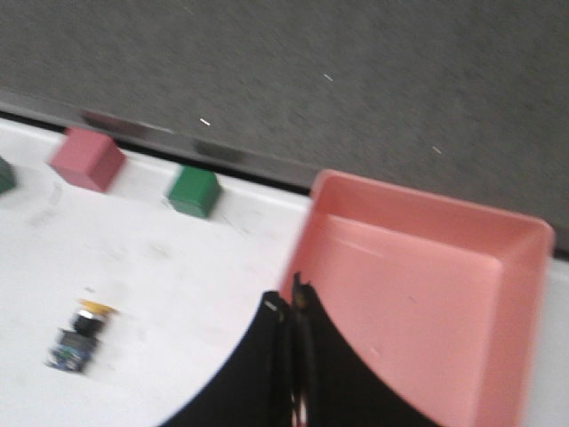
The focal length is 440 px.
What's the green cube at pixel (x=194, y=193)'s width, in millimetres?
The green cube at pixel (x=194, y=193): about 53 mm.
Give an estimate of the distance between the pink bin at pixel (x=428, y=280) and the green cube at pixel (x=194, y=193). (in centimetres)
Close to 29.7 cm.
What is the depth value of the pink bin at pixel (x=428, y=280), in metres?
Close to 0.515 m.
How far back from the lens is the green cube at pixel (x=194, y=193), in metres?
Somewhere near 0.534 m.
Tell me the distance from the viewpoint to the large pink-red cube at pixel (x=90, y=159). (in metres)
Close to 0.553 m.
